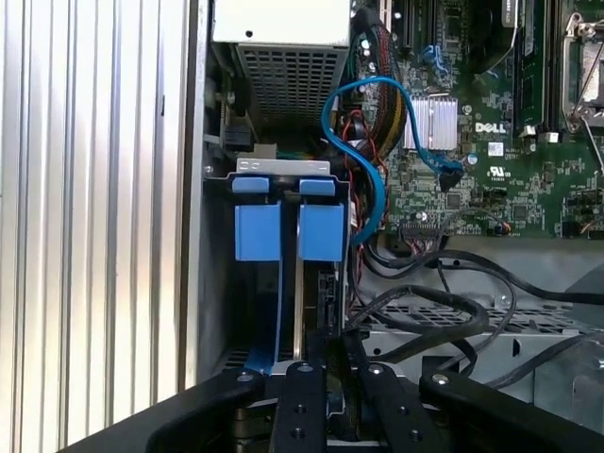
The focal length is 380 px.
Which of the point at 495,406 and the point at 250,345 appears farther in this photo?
the point at 250,345

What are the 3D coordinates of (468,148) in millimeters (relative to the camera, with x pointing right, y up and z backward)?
(139, 69, -309)

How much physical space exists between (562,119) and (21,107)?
46.6cm

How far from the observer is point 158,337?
0.321m

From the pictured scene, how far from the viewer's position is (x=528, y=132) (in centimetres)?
29.6

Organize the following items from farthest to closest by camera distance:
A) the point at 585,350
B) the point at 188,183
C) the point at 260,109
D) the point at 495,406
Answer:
the point at 260,109 → the point at 585,350 → the point at 188,183 → the point at 495,406

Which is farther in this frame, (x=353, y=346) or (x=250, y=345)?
(x=250, y=345)

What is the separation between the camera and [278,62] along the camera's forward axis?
183 millimetres

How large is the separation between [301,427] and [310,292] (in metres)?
0.102

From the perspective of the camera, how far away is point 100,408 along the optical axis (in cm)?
31.7

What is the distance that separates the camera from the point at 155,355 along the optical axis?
12.62 inches

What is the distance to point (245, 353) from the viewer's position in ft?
0.822

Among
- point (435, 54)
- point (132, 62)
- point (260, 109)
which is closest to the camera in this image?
point (260, 109)

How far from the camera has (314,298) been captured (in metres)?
0.179

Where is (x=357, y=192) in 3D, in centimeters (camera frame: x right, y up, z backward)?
(3.6, 2.6, -24.3)

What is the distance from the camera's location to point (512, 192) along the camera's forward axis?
0.316m

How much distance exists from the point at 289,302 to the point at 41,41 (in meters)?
0.320

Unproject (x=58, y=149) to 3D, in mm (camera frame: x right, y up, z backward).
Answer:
(-210, 71, -320)

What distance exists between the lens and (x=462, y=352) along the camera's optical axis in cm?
23.2

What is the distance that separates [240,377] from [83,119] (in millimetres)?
311

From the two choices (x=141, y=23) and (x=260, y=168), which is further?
(x=141, y=23)

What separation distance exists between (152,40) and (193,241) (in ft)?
0.833
